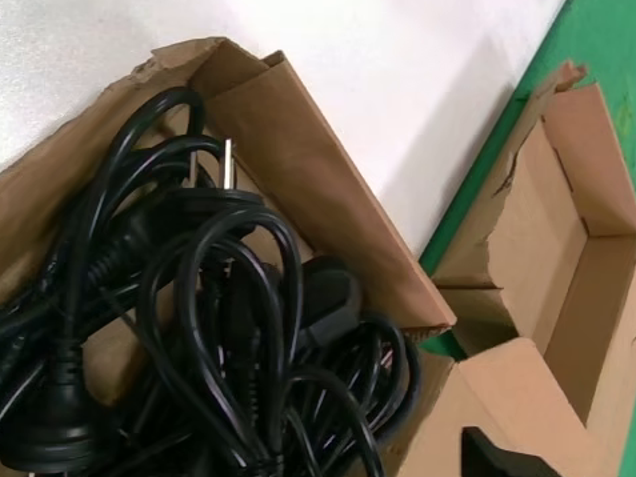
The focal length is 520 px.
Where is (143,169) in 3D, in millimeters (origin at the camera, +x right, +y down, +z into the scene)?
(-69, -27, 204)

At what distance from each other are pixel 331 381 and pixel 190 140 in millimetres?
111

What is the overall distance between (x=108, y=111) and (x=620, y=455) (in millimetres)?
641

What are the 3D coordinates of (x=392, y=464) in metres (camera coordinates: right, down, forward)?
(0.038, 0.116, 0.267)

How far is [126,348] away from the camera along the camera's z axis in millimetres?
219

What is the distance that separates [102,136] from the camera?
186 millimetres

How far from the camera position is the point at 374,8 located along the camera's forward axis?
34.4 centimetres

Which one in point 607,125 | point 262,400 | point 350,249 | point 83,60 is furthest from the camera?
point 607,125

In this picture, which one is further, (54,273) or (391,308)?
(391,308)

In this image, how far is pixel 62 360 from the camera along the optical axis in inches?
6.61

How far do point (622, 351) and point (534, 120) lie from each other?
34.2 cm

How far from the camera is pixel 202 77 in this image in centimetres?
22.2

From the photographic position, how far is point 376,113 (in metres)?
0.340

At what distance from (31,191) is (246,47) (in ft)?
0.481

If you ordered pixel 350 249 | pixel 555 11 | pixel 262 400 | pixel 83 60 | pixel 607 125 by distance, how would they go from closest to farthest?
pixel 262 400 < pixel 83 60 < pixel 350 249 < pixel 607 125 < pixel 555 11

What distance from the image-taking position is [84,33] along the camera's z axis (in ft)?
0.700

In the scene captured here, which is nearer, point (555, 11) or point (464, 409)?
point (464, 409)

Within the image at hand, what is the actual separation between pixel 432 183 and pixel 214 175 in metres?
0.188

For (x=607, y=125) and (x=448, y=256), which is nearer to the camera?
(x=448, y=256)

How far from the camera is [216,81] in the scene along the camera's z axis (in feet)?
0.732

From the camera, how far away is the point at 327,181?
0.245 m

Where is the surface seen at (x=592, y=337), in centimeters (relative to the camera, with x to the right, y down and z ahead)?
(24.2, 8.8, 46.4)

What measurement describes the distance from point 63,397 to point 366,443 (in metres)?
0.101
